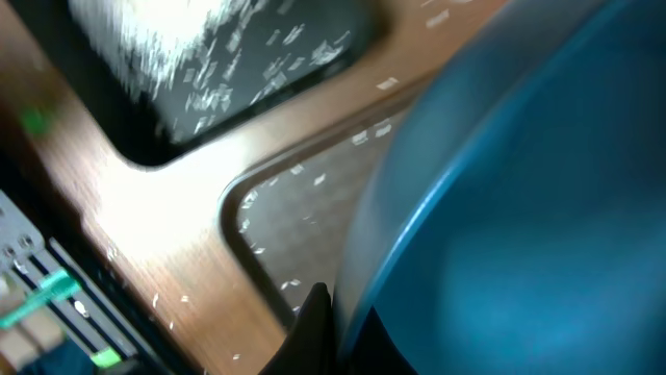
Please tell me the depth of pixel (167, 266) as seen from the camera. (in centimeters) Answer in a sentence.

Pixel (167, 266) has a depth from the camera of 29.4 cm.

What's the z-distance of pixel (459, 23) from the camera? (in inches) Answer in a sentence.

Pixel (459, 23) has a depth from the camera of 9.0 in.

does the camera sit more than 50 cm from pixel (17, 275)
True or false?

False

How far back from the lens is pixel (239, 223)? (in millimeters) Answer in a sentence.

Pixel (239, 223) lies at roughly 278 mm from the camera.

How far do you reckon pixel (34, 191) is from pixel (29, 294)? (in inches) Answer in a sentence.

The Euclidean distance from pixel (34, 191) to pixel (29, 294) measures 3.5 in.

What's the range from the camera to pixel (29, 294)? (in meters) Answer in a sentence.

The distance from the camera to pixel (29, 294) is 0.281 m.

